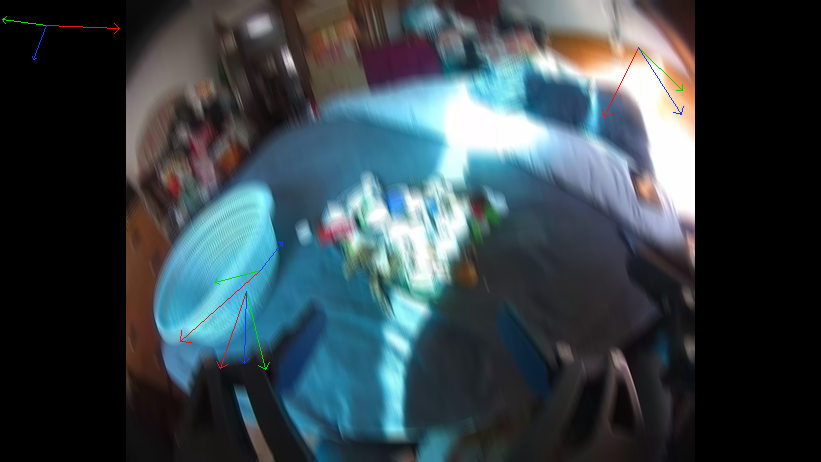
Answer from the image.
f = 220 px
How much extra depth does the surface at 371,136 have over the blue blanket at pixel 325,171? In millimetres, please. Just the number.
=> 119
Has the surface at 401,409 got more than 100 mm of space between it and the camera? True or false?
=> True
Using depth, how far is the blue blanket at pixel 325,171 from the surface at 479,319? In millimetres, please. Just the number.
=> 549
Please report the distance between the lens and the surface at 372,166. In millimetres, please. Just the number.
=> 537
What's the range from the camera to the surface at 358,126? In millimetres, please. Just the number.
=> 783
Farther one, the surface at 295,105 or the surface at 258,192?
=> surface at 295,105
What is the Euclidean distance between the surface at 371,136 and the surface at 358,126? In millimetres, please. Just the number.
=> 157
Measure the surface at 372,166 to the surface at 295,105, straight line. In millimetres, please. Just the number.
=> 3971
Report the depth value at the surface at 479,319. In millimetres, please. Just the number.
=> 251
